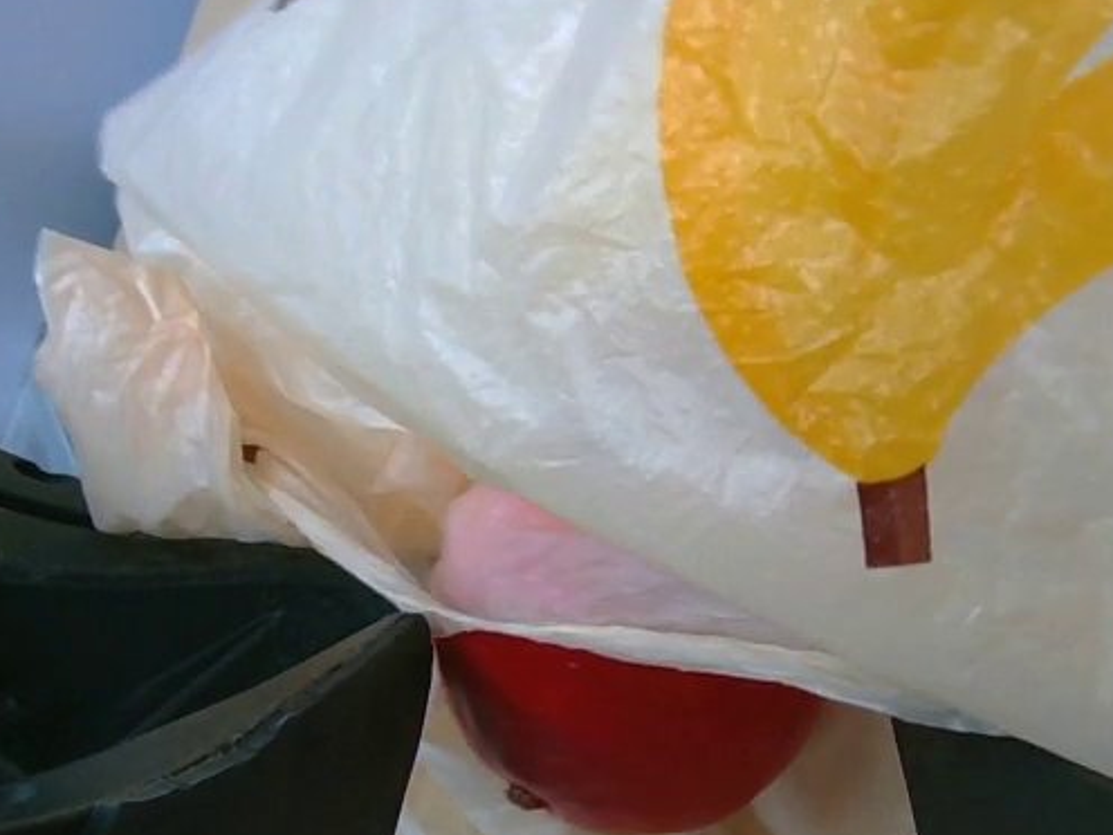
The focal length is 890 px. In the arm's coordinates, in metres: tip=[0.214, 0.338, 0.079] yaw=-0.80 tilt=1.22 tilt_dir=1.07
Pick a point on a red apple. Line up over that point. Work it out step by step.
Red apple: pixel (627, 737)
Where the gripper would land: (655, 630)
Gap right in the image: about 0.007 m, after correcting for the viewing angle (in raw pixels, the point is left of the landing spot)
Gap up in the image: about -0.017 m
Image right, in the arm's axes = (cos(yaw), sin(yaw)) = (cos(-0.80), sin(-0.80)) = (0.697, -0.717)
Image up, in the arm's axes = (-sin(yaw), cos(yaw)) = (0.717, 0.697)
Move = gap right * image right + gap up * image up = 0.007 * (0.697, -0.717) + (-0.017) * (0.717, 0.697) = (-0.007, -0.017) m
New position = tip + move = (0.214, 0.338) + (-0.007, -0.017) = (0.207, 0.321) m
Length of the move = sqrt((-0.007)^2 + (-0.017)^2) = 0.018 m
Already lined up (within 0.02 m)? 0.018 < 0.02, so yes
